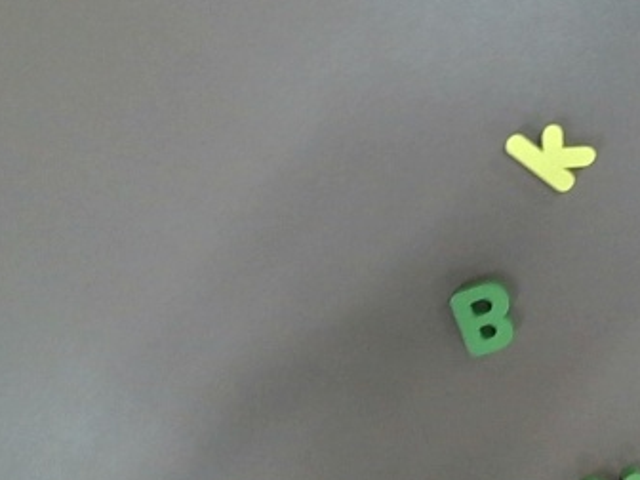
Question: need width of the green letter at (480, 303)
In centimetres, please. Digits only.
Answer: 2.3

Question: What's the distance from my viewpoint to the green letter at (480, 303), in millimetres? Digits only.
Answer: 331

